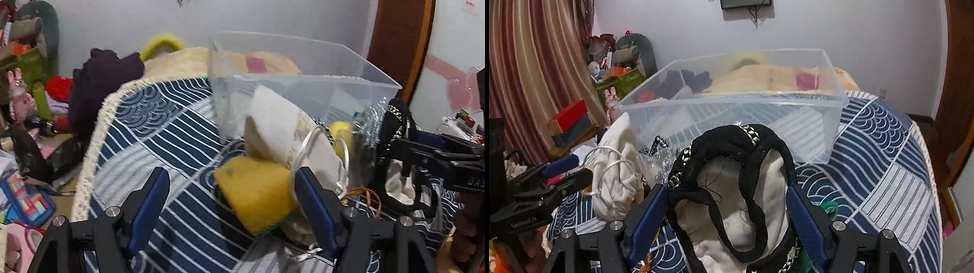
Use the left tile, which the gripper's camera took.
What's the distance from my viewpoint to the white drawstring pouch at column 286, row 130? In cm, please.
13.1 centimetres.
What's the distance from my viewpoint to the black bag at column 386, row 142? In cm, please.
15.1 centimetres.
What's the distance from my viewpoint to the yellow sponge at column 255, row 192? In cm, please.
11.2 centimetres.
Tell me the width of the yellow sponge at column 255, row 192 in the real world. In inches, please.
1.6 inches.
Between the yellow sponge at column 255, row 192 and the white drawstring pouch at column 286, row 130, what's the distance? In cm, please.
4.4 centimetres.
